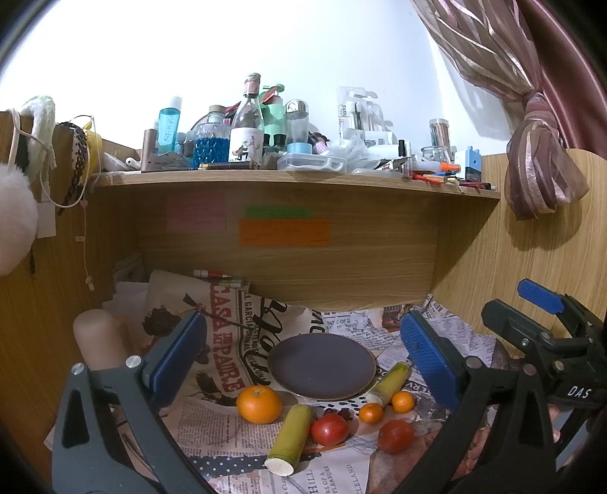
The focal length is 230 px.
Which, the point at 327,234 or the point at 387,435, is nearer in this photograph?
the point at 387,435

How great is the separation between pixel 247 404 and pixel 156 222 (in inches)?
17.07

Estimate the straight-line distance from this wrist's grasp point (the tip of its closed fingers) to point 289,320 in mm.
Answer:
389

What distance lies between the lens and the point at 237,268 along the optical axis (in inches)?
20.41

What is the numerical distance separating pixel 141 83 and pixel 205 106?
0.769 ft

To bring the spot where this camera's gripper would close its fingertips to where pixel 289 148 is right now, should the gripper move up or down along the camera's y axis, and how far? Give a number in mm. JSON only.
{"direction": "up", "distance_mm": 166}

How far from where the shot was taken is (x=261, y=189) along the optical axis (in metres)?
0.493

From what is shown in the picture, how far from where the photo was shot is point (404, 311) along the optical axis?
1.956 ft

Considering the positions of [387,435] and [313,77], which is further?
[313,77]

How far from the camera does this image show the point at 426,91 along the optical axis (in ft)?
1.679

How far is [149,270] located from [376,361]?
1.810ft

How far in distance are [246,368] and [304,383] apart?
111 millimetres

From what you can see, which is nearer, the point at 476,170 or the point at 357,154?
the point at 357,154

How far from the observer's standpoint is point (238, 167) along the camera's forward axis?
0.285 m

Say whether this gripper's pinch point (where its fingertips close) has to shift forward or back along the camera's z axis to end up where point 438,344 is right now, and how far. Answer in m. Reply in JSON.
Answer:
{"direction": "back", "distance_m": 0.054}

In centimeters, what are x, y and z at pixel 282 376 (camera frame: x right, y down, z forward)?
(-3.6, 22.3, 35.1)

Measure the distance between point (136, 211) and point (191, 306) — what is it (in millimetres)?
280

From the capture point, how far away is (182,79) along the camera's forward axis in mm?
421

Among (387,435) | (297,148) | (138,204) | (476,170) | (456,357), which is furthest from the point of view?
(138,204)

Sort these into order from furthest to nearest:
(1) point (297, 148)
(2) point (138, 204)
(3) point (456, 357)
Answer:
(2) point (138, 204), (1) point (297, 148), (3) point (456, 357)

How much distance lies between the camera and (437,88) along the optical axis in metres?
0.513

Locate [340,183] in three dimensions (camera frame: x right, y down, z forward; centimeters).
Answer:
(4.9, -8.2, 30.1)

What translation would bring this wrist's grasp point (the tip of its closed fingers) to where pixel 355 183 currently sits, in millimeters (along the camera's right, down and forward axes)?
(71, -118, 173)

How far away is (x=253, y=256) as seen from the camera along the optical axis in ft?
1.705

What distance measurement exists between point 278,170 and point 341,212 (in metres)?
0.272

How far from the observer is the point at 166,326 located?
35.8cm

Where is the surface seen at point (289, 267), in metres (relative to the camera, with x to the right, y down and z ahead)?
(-0.032, 0.051, 0.537)
